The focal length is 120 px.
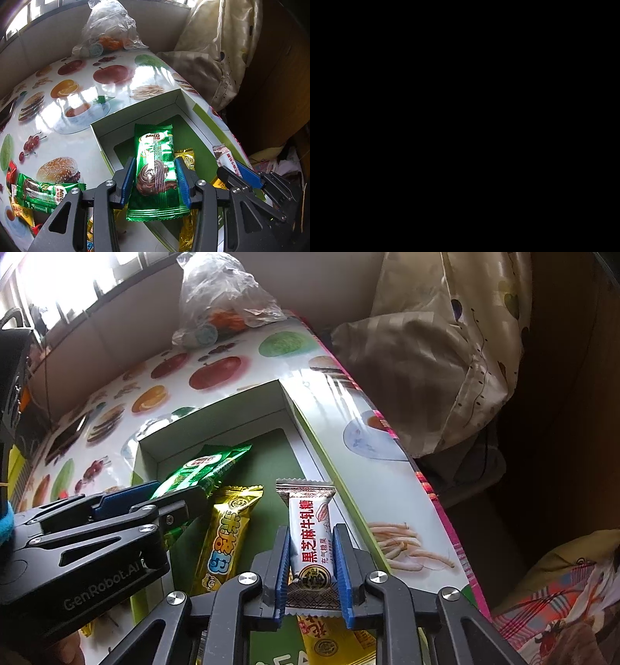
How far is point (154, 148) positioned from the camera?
130 mm

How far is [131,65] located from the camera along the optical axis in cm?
26.6

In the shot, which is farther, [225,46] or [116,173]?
[225,46]

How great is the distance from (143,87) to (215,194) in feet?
0.703

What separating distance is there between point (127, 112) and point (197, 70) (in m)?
0.432

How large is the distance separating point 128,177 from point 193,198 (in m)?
0.051

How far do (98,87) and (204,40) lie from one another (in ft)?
1.793

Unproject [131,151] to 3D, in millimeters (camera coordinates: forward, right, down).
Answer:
(154, -30, 27)

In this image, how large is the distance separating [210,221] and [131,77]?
10.42 inches

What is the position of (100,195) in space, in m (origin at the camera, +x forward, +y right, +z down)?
(0.062, -0.034, 0.042)

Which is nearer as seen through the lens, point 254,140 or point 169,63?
point 169,63

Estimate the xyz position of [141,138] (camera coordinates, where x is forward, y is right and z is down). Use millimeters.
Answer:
(141, -15, 10)

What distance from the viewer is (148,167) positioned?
4.55 inches

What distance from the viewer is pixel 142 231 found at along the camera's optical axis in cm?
10.4

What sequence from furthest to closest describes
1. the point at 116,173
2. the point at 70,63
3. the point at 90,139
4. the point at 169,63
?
the point at 169,63
the point at 70,63
the point at 90,139
the point at 116,173

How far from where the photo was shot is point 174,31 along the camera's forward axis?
42.6cm

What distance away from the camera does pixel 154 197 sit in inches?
3.85

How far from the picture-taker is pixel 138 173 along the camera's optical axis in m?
0.111

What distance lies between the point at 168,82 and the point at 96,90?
0.498 feet

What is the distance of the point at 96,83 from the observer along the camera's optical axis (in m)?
0.217

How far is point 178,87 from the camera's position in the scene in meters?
0.239

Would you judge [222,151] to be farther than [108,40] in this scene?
No

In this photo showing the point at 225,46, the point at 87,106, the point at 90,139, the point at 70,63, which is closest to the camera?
the point at 90,139
